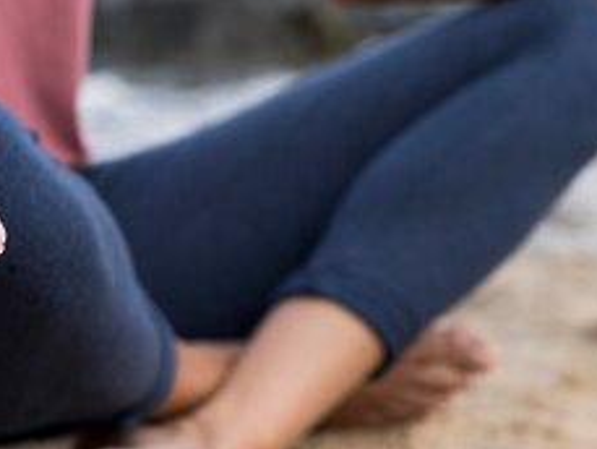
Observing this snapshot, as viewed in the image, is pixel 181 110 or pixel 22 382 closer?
pixel 22 382

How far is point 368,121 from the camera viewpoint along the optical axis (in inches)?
86.3

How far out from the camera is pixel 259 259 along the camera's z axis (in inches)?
84.2

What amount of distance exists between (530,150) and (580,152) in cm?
7

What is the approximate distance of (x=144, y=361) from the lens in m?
1.80

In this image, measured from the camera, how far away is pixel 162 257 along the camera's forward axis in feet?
6.97

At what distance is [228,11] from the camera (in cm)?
659

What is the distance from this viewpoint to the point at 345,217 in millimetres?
2096

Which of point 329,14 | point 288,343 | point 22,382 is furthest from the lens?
point 329,14

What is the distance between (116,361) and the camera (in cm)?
174

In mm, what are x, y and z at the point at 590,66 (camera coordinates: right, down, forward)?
(327, -176, 2140)

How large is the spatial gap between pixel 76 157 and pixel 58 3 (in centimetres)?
20

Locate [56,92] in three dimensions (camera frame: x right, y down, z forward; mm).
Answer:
(-262, -142, 2071)

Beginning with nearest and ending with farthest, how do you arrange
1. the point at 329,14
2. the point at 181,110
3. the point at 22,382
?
the point at 22,382 < the point at 181,110 < the point at 329,14

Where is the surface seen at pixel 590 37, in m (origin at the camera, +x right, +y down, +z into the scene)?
(0.33, -0.21, 2.16)

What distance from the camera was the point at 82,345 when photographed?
1.68 m

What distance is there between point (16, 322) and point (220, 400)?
0.40 meters

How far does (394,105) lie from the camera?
220 cm

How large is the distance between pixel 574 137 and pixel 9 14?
2.08 feet

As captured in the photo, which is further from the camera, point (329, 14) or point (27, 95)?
point (329, 14)

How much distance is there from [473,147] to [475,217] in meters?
0.08

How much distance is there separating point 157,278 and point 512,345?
754 millimetres

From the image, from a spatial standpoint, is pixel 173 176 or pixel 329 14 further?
pixel 329 14
